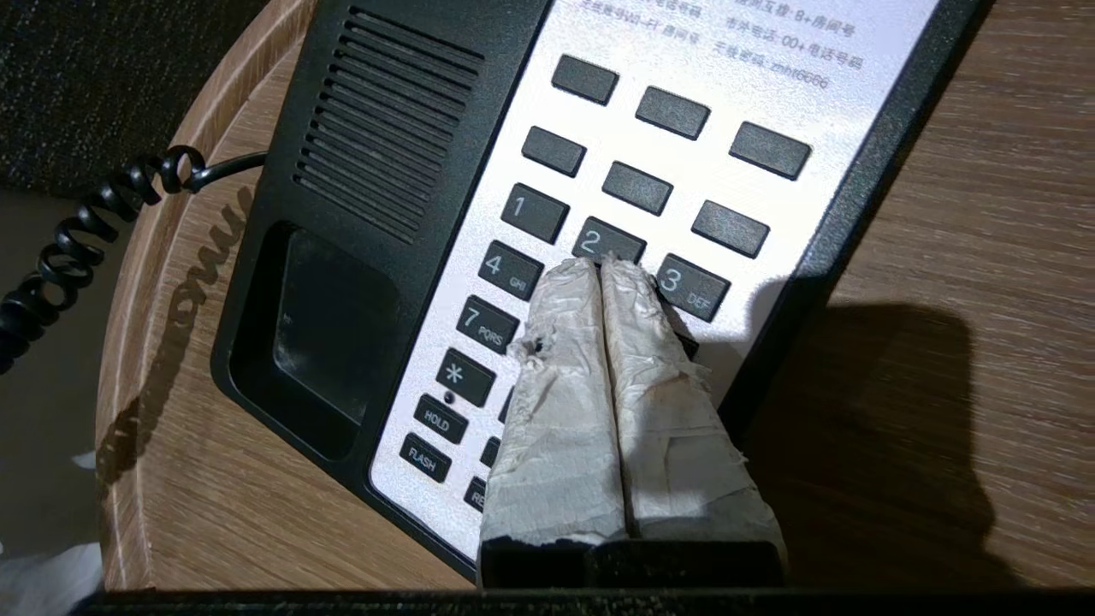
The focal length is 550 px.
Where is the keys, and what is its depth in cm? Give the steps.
Pixel: (591, 240)
Opposite edges: (580, 235), (639, 261)
Span in the image = √((639 − 580)² + (261 − 235)²) = 64 px
Real span ≈ 1.5 cm
Depth = focal length × real span ÷ span in the image = 550 × 1.5 ÷ 64 = 12.9 cm
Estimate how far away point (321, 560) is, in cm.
19.2
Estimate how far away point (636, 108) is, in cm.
12.3
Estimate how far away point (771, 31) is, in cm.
11.2
